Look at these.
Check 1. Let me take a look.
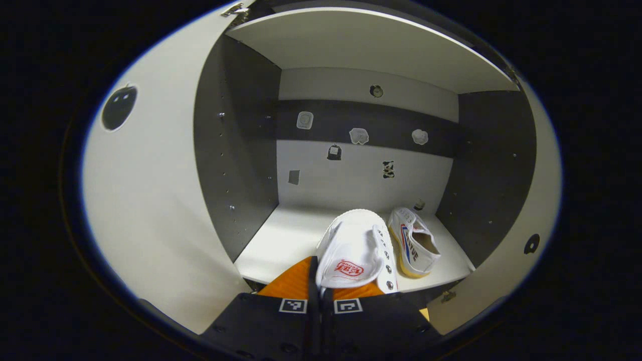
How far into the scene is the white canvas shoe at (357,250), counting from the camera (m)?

0.125 meters

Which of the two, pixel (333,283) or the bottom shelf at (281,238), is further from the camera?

the bottom shelf at (281,238)

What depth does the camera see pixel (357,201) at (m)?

0.437 meters

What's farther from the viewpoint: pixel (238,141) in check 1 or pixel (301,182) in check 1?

pixel (301,182) in check 1

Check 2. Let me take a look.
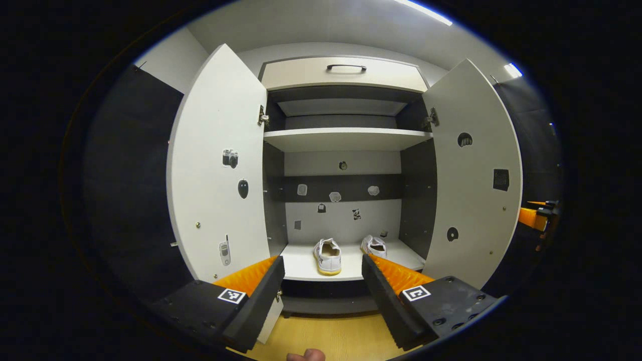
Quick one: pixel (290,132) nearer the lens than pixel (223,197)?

nope

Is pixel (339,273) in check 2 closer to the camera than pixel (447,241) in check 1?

nope

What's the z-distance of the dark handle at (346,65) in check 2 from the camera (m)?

0.356 meters

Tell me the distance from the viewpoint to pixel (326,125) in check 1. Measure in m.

0.367 meters

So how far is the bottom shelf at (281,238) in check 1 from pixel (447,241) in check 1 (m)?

0.412 meters

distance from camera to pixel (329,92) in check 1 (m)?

0.332 meters

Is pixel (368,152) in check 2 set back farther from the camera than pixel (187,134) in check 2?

yep

